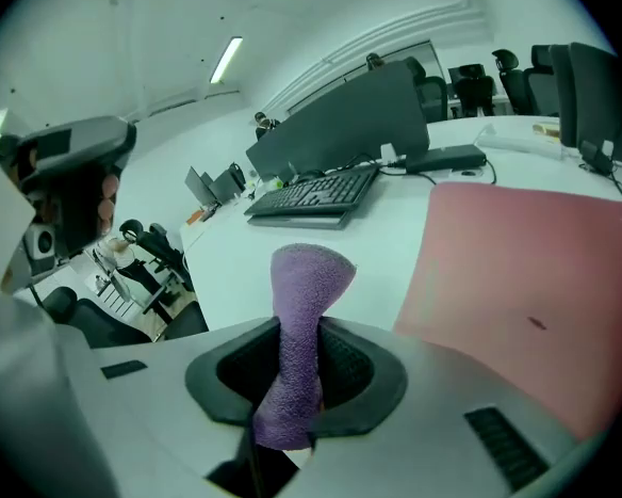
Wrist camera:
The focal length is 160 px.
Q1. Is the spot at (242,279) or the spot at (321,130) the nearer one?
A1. spot at (242,279)

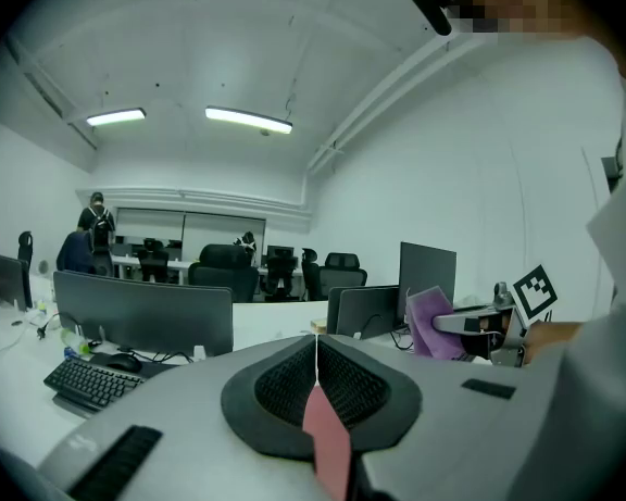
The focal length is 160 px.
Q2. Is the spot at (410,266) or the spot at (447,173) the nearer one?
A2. spot at (410,266)

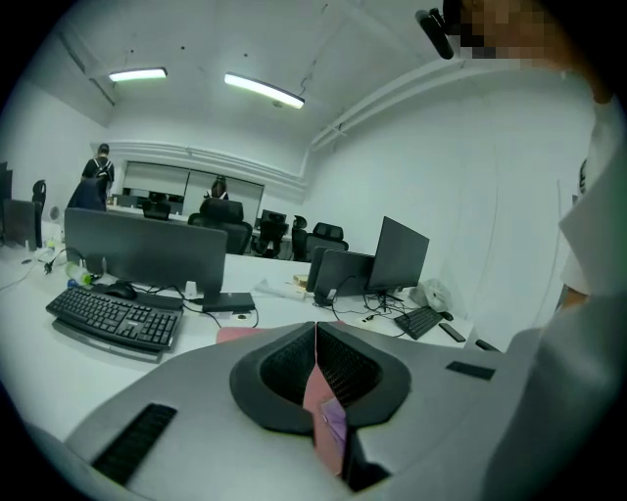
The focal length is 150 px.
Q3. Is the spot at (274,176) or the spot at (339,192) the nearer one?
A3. spot at (339,192)

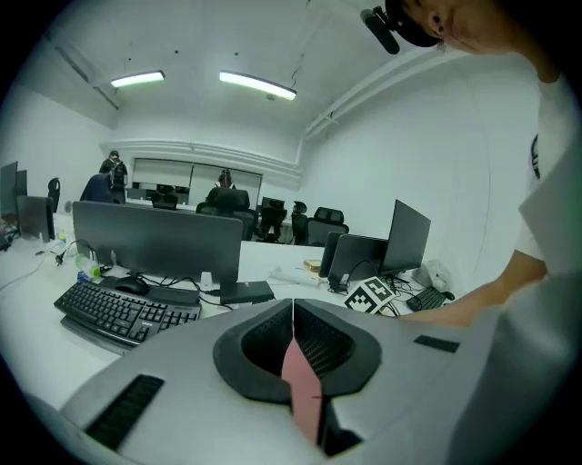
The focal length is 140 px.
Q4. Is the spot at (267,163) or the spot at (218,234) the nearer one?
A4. spot at (218,234)

